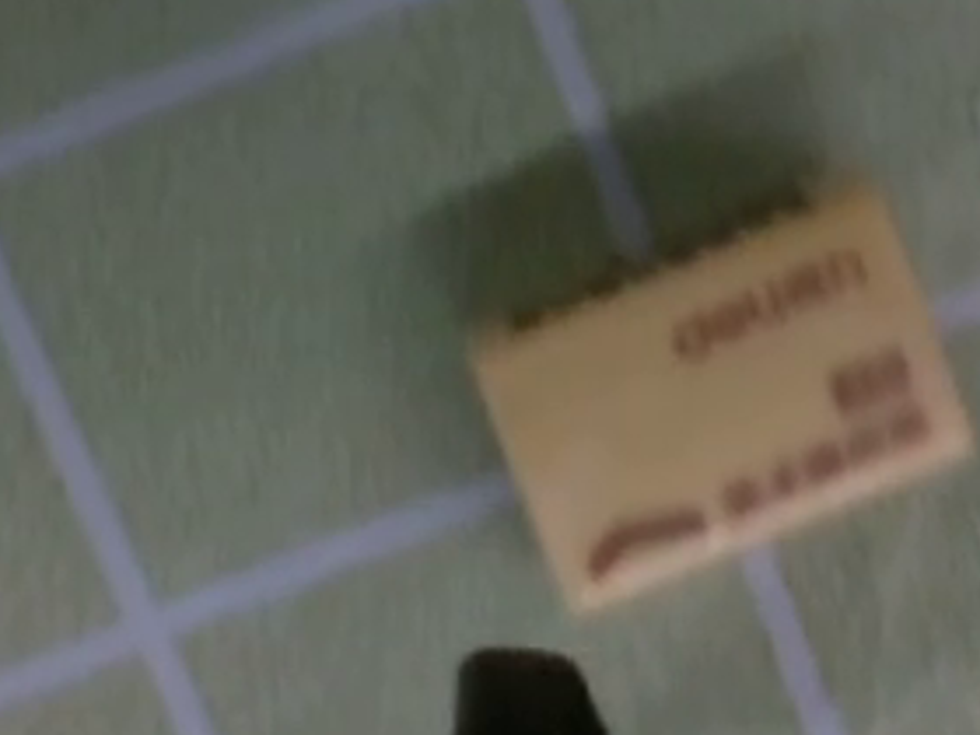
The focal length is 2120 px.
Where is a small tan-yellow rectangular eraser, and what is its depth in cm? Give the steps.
Location: (708, 411)
Edge pixels: (518, 482), (929, 312)
Size in the image = √((929 − 518)² + (482 − 312)²) = 445 px
Actual size ≈ 3.5 cm
Distance = focal length × actual size / size in the image = 2120 × 3.5 / 445 = 16.7 cm
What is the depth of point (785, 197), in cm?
17.5
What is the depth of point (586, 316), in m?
0.169
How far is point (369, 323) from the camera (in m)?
0.174
